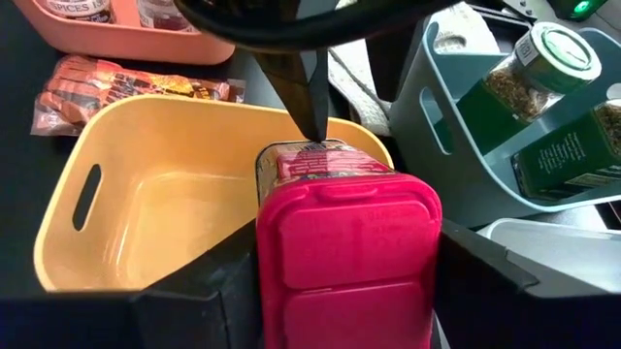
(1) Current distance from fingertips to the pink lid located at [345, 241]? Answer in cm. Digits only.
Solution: 3.4
